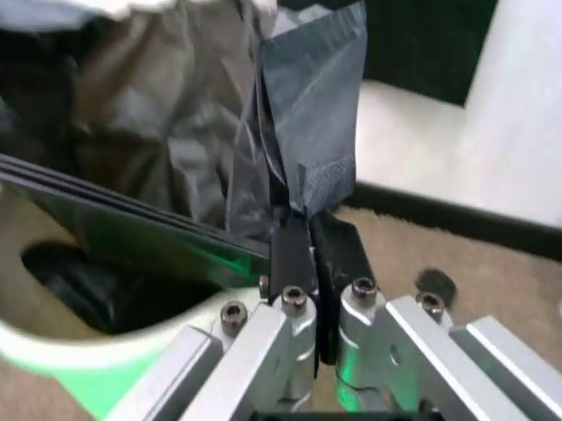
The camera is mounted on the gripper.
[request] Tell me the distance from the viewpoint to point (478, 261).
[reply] ~0.529 m
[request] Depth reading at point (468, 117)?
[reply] ~0.491 m
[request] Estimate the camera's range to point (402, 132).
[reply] ~0.542 m
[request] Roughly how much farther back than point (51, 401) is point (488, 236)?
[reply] ~0.161 m
